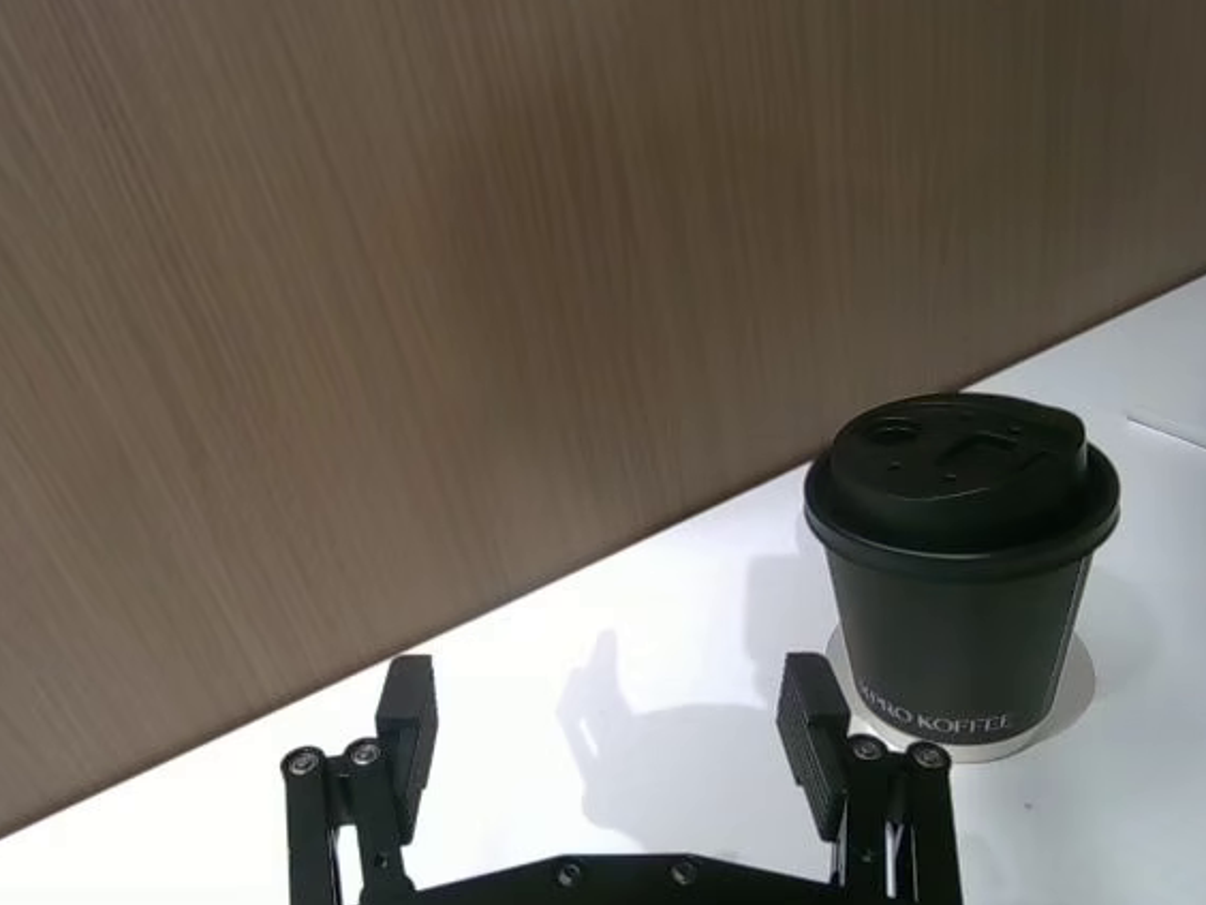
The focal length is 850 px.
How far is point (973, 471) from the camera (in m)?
0.229
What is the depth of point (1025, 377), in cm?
50.8
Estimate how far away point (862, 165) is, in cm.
41.9
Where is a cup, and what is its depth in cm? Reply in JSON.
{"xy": [959, 570], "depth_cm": 22.4}
